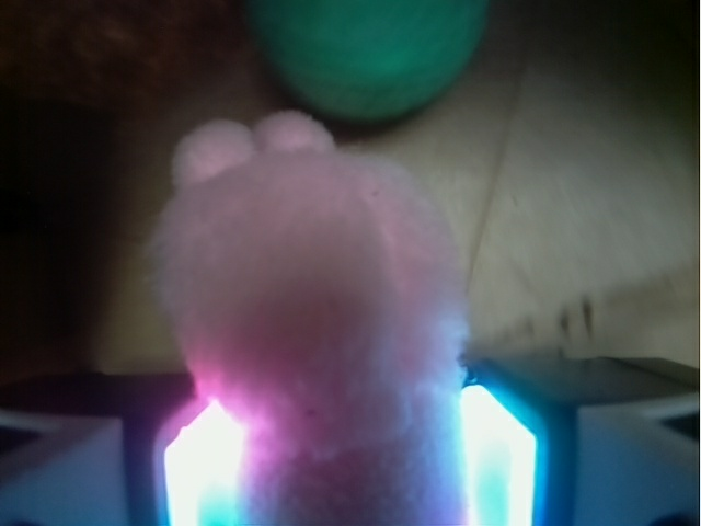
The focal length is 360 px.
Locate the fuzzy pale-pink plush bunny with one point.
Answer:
[312, 318]

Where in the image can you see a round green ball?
[367,49]

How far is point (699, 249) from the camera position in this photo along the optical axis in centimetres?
8.3
